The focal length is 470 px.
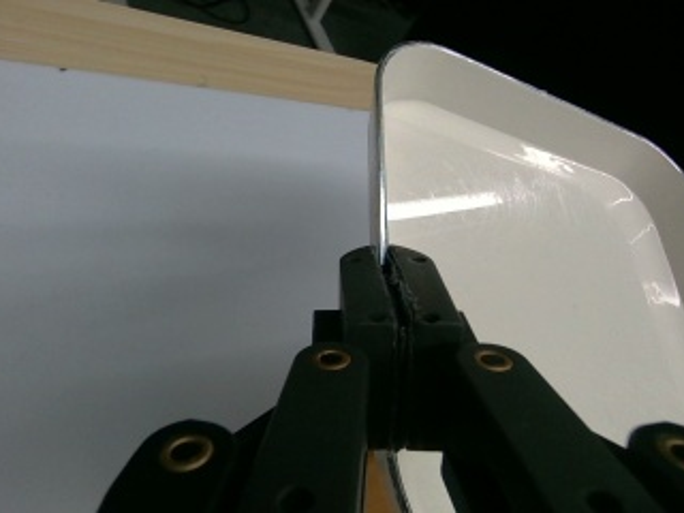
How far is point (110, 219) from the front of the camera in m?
0.219

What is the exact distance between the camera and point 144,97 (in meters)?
0.268

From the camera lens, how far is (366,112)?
1.267 feet

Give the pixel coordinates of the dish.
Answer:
(539, 266)

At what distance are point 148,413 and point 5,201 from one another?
110 mm

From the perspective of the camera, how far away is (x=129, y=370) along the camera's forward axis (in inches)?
7.49

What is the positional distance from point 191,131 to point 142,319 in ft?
0.404

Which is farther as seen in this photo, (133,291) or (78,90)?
(78,90)

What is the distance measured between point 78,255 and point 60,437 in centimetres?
7.6

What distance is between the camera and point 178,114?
0.900 feet

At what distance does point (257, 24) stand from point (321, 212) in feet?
4.001

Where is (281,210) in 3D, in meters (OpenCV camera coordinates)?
(-0.037, -0.027, 0.279)

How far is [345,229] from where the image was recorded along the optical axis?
29.9cm

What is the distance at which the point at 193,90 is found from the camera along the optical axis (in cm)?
29.2

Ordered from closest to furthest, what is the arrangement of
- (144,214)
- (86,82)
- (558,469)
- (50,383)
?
(558,469)
(50,383)
(144,214)
(86,82)

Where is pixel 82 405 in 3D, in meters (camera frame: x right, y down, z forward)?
(-0.099, 0.057, 0.176)

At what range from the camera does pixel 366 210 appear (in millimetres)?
319

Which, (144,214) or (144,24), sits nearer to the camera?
(144,214)
